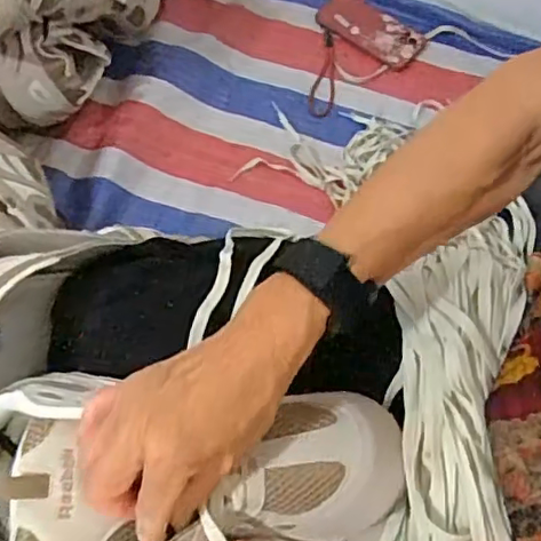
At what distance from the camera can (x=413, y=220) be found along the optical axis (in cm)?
34.1

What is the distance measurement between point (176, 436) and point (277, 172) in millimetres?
552

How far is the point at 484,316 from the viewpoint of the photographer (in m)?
0.401

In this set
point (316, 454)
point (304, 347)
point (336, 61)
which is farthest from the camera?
point (336, 61)

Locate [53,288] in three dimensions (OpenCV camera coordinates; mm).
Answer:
(-159, 11, 497)

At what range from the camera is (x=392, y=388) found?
422 millimetres

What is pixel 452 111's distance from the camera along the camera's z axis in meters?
0.349

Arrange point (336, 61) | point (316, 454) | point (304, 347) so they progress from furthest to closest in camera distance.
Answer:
1. point (336, 61)
2. point (316, 454)
3. point (304, 347)

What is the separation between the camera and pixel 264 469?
0.376 meters

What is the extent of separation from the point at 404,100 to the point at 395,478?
602 mm

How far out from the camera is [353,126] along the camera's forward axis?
851 millimetres

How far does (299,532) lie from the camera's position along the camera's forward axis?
0.387 meters

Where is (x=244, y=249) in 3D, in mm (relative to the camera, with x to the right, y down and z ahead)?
(-21, -19, 553)

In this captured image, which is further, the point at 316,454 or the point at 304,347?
the point at 316,454

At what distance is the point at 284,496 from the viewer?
378 millimetres

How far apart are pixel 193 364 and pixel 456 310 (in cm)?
16.5

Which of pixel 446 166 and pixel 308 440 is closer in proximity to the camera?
pixel 446 166

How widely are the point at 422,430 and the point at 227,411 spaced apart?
13.0cm

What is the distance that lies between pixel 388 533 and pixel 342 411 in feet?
0.251

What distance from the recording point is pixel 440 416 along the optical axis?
383 mm

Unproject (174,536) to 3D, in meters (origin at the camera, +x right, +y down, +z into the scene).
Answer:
(-0.048, 0.136, 0.364)

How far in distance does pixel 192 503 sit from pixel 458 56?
0.749 meters
